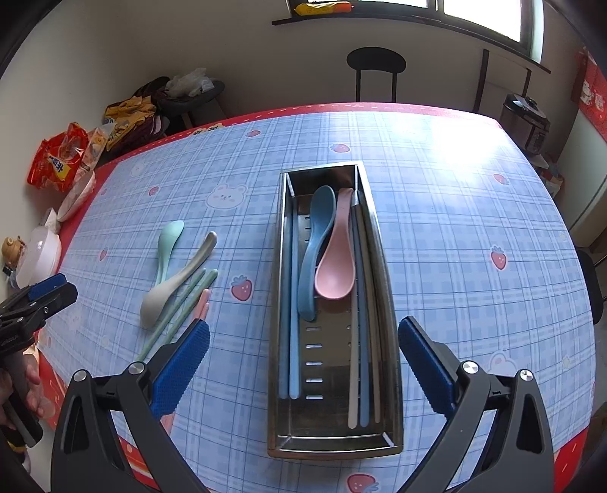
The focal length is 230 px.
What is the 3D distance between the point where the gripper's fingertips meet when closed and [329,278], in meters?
0.088

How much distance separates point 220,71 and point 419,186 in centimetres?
117.1

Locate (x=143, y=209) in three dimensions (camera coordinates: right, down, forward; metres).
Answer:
(-0.291, -0.079, 0.355)

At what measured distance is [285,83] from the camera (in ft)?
3.095

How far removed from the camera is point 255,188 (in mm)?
318

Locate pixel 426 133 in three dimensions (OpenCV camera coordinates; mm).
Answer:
(221, -211, 331)

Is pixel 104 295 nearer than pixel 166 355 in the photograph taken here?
No

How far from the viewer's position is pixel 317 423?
0.530ft

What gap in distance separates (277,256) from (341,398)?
138mm

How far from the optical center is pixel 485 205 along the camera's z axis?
23.9 cm

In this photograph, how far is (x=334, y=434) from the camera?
154mm

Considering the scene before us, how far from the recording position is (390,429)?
0.128m

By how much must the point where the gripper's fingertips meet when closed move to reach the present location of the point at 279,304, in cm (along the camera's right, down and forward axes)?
(-1.9, 0.6, 5.7)

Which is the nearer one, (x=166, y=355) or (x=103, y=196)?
(x=166, y=355)

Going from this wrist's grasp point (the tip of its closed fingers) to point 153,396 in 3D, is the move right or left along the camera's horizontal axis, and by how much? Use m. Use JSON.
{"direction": "left", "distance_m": 0.050}

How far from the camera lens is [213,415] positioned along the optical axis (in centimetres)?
17.5

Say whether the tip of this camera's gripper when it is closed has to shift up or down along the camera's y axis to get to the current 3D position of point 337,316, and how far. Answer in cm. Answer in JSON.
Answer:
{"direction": "down", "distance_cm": 2.2}

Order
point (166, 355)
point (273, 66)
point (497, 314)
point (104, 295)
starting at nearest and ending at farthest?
point (166, 355) < point (497, 314) < point (104, 295) < point (273, 66)

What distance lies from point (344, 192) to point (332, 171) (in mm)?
29

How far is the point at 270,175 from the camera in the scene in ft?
1.071

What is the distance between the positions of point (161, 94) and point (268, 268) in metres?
1.074

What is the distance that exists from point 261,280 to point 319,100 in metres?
1.130

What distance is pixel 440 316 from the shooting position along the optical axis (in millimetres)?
189

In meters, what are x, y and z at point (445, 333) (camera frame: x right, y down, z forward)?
(0.135, 0.076, 0.180)

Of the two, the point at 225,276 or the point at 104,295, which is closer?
the point at 225,276

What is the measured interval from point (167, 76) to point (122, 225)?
3.651 ft

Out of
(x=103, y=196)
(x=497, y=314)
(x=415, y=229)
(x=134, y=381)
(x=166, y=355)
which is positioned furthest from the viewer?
(x=103, y=196)
